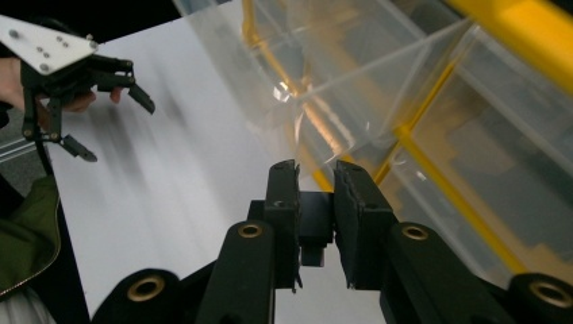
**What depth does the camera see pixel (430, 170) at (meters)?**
0.180 m

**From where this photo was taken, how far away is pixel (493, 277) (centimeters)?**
17.3 cm

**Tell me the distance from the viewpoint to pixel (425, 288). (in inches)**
2.0 in

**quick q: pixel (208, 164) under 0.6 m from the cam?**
yep

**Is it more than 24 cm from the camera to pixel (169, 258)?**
yep

